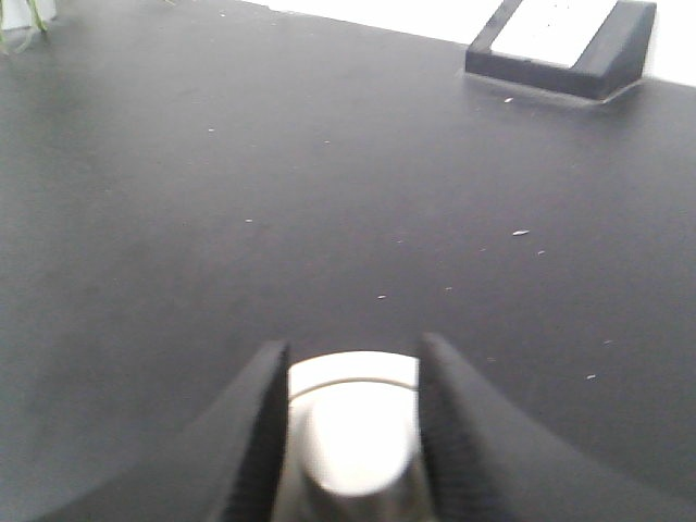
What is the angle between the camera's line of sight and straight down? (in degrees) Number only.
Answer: 53
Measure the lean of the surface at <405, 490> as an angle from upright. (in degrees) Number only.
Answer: 20
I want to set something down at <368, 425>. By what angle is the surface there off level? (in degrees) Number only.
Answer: 13
